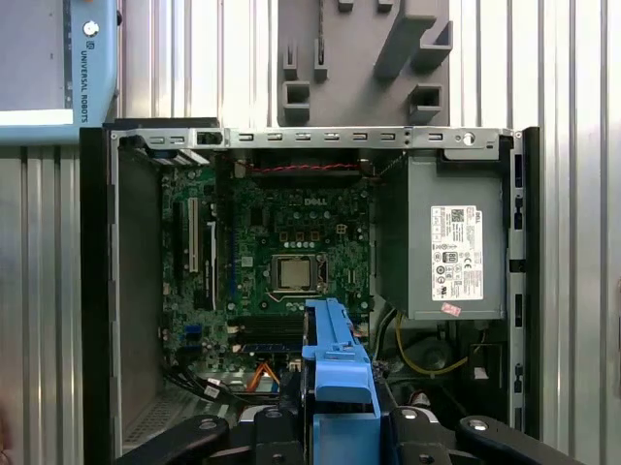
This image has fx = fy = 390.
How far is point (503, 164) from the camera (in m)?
0.305
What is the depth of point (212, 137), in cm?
29.5
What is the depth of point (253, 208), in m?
0.450
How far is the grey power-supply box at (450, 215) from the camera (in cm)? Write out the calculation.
Physical size ~ 12.9 cm
Opposite edges: (449, 159), (452, 318)
Size in pixels = sqrt((452 - 449)**2 + (318 - 159)**2) = 159 px
Depth = focal length * physical size / size in pixels = 390 * 12.9 / 159 = 31.6 cm
